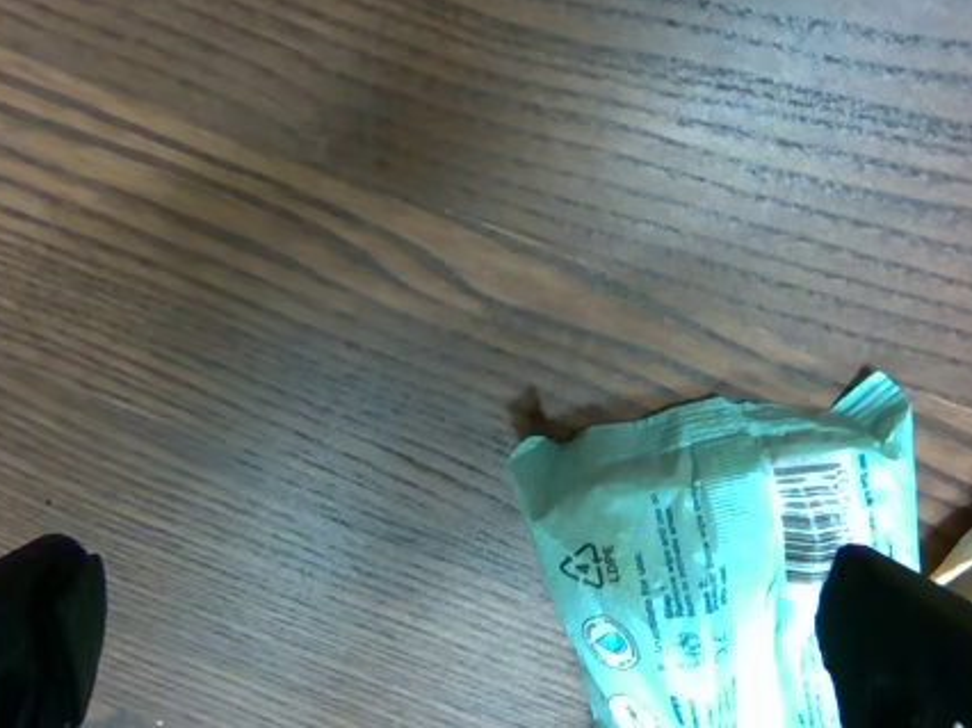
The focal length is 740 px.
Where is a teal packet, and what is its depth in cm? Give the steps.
Location: (697, 507)
Edge pixels: (554, 595), (915, 539)
Apparent span = √((915 - 554)² + (595 - 539)²) = 365 px
Physical span ≈ 7.2 cm
Distance = focal length × physical span / apparent span = 740 × 7.2 / 365 = 14.6 cm
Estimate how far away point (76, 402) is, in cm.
18.0
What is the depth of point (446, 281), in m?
0.161
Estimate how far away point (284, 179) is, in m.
0.159
